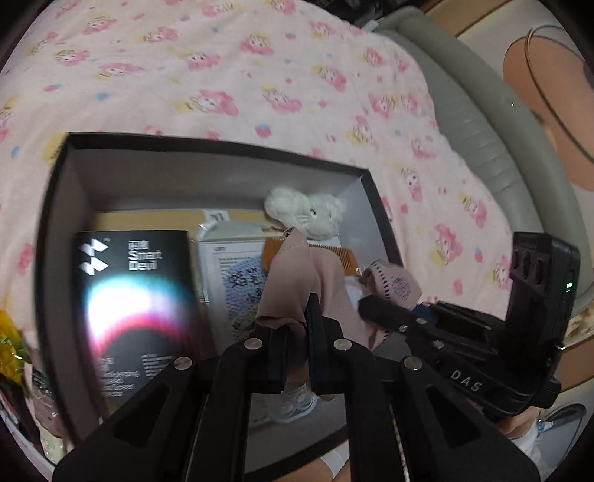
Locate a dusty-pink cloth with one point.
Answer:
[297,282]

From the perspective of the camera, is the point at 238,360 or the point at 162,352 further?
the point at 162,352

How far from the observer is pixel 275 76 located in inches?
15.74

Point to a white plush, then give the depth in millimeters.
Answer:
(308, 215), 233 millimeters

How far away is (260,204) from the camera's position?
0.800 feet

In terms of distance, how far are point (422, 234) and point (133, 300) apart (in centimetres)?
44.4

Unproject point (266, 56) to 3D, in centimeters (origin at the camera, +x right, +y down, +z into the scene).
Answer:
(-6.6, -43.7, 40.0)

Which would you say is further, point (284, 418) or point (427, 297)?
point (427, 297)

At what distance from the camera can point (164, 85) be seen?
0.24 m

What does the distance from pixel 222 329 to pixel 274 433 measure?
102mm

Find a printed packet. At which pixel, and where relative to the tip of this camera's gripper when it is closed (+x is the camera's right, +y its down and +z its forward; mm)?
(238, 278), offset (-48, -4, 60)

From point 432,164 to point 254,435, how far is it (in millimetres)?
637

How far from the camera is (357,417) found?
0.144 feet

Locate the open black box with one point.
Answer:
(59,193)

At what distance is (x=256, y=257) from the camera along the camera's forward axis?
20.6cm

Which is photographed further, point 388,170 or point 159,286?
point 388,170

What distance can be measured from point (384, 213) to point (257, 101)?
0.29 metres

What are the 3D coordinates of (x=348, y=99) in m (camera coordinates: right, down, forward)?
(0.130, -0.346, 0.462)

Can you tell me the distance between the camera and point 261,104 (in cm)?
34.7

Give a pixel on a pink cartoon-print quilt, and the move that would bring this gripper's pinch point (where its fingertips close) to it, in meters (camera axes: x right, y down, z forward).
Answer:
[223,74], offset (-0.133, -0.348, 0.195)

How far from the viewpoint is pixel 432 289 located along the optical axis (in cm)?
34.7

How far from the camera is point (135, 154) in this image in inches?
5.02
